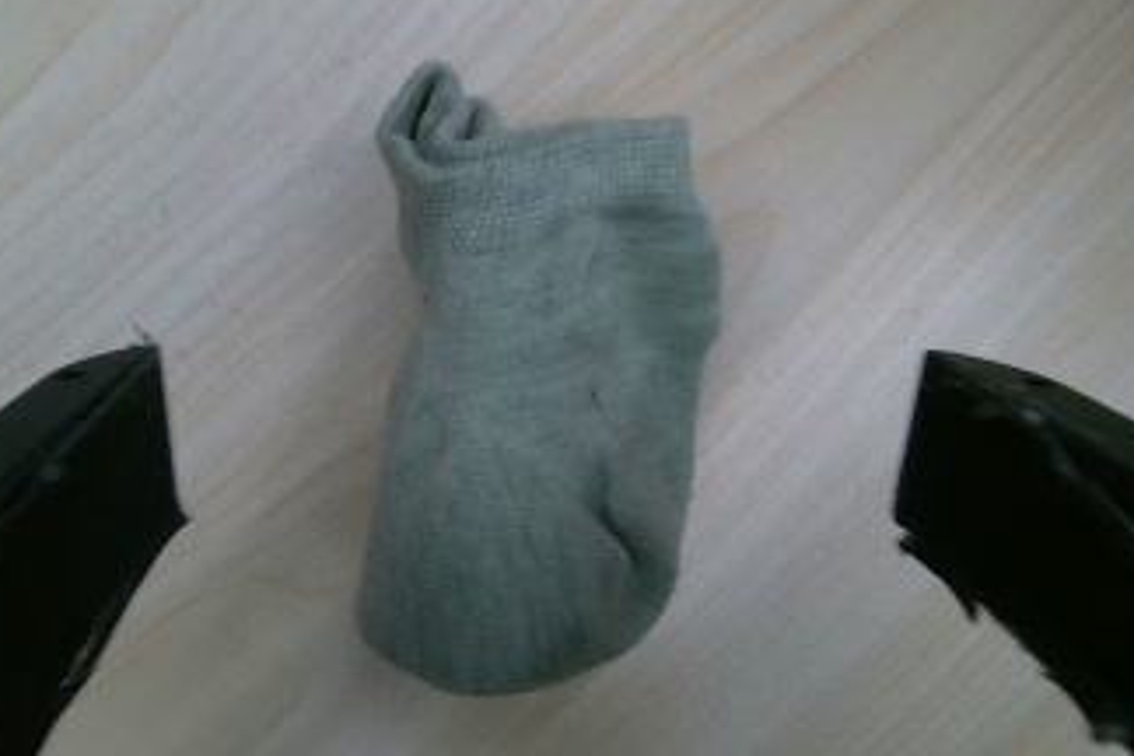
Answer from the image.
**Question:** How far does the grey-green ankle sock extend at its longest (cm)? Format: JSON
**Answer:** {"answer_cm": 8.0}

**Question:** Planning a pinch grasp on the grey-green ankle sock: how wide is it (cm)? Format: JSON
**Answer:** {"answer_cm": 4.7}

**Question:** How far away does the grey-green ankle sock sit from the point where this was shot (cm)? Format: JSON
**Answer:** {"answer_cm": 10.8}

